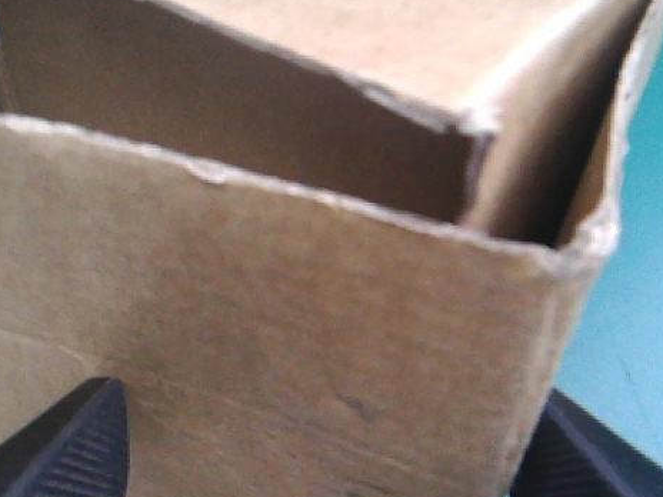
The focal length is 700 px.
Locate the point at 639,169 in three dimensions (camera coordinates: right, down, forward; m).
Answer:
(0.132, -0.034, 0.309)

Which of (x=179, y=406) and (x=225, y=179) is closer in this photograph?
(x=225, y=179)

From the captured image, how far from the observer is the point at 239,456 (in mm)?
117

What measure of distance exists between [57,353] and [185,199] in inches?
1.96

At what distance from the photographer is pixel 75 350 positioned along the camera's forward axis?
11.8 cm

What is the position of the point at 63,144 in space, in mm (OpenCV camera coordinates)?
(-35, -13, 91)

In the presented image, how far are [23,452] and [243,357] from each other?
0.101ft

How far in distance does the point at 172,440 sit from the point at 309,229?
5.9 cm

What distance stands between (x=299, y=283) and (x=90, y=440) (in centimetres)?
4.1

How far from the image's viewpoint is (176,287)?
99 mm

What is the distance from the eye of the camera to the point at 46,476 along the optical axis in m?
0.088

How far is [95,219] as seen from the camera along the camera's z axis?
97 mm

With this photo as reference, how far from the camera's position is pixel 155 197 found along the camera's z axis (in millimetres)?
90

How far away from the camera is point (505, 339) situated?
0.082 meters

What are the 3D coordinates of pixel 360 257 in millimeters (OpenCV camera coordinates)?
(3, 1, 82)

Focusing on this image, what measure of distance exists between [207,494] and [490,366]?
67 millimetres

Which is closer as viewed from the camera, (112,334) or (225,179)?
(225,179)

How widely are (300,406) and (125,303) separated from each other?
30mm

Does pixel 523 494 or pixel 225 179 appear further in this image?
pixel 523 494

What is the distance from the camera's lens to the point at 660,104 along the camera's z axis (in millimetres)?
325

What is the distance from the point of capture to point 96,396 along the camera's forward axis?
10.7 centimetres
